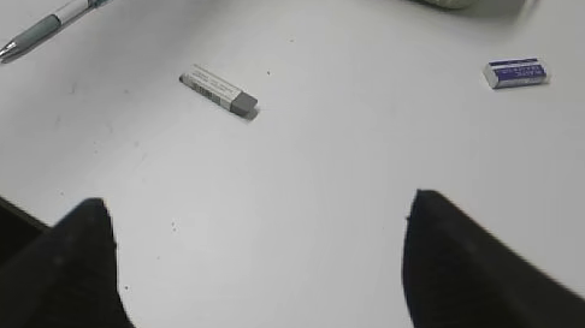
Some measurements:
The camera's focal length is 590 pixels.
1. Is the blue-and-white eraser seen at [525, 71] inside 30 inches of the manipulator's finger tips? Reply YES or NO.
YES
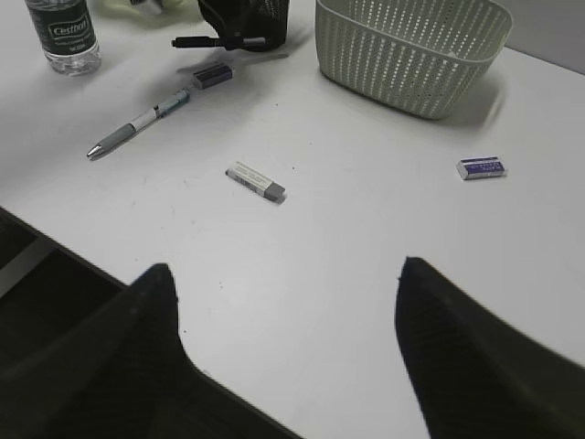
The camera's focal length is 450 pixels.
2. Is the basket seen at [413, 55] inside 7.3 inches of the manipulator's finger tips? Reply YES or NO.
NO
